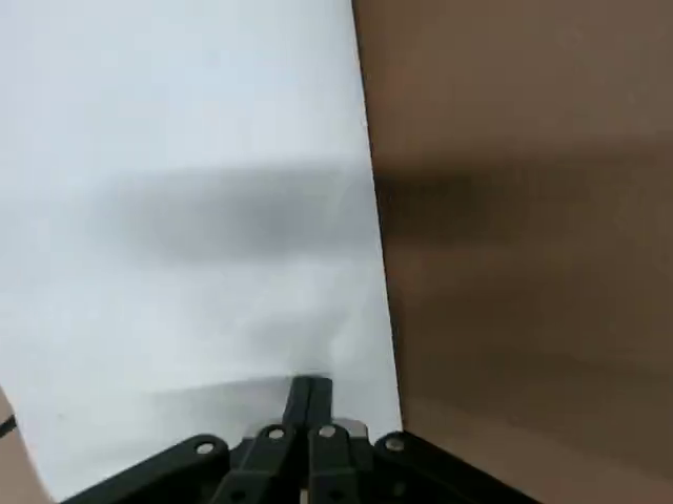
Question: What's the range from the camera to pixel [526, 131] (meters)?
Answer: Pixel [526, 131] sits about 0.121 m away.

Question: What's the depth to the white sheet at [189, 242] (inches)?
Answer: About 5.7 in.

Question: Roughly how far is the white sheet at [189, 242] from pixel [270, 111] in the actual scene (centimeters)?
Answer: Approximately 5.3 cm.

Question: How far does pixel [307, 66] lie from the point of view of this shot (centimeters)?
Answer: 13.4 cm or so.

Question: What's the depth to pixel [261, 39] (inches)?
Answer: I'd estimate 5.1 in.

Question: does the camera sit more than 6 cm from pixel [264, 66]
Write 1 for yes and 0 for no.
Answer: 1

